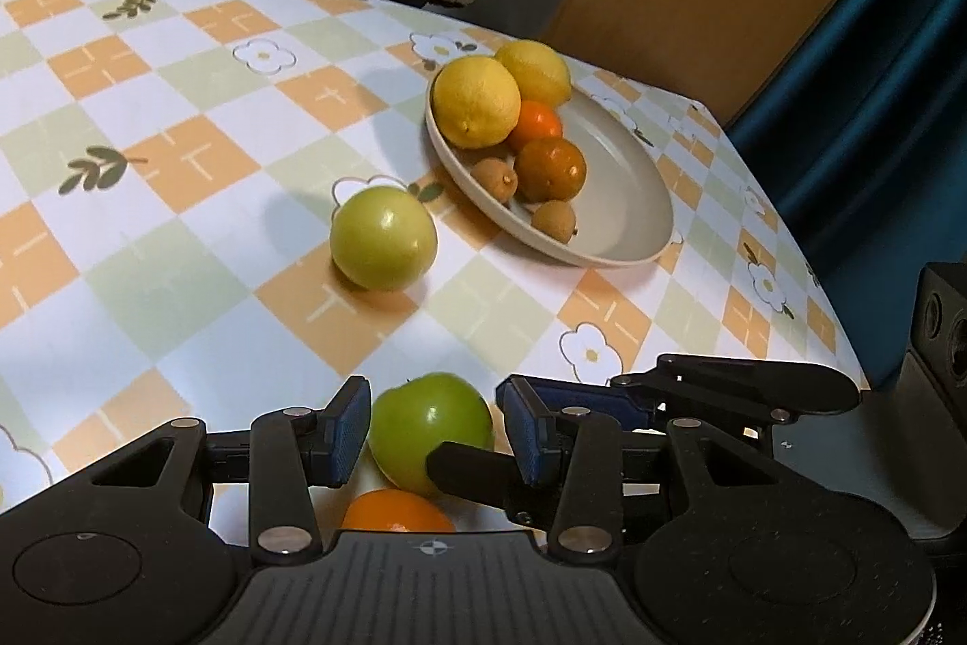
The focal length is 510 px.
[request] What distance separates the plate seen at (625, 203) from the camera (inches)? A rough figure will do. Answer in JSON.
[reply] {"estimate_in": 14}
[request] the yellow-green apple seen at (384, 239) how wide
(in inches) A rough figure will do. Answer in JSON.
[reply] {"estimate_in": 2}
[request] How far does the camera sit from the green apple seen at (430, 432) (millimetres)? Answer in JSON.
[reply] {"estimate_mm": 162}
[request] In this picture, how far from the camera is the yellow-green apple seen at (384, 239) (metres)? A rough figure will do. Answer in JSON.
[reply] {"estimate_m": 0.21}
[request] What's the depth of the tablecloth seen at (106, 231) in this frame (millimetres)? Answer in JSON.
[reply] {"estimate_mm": 200}
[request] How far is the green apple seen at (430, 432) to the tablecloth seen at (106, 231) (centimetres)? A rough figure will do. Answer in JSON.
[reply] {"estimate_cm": 17}
